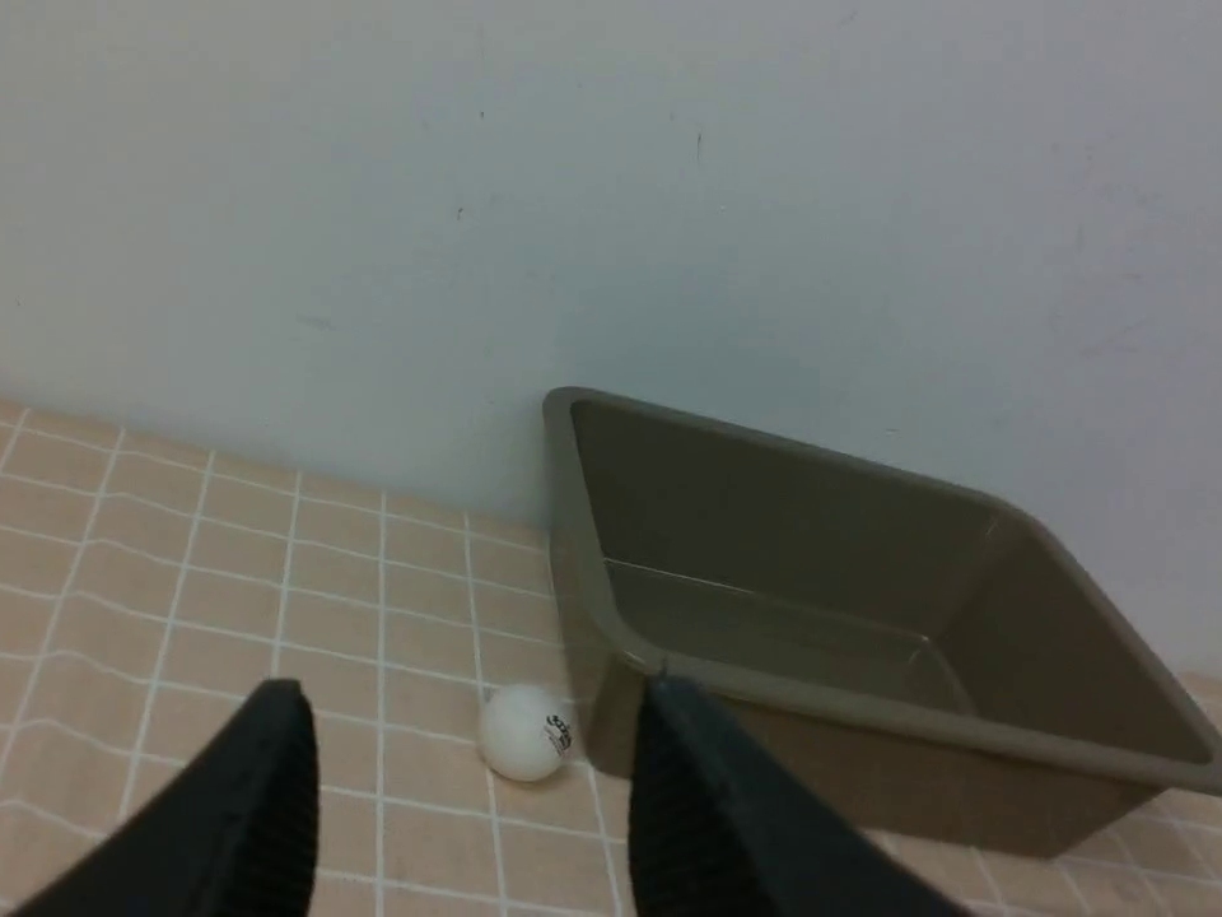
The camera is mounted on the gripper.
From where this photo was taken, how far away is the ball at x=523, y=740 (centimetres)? Approximately 46.5 cm.
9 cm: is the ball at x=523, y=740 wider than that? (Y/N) N.
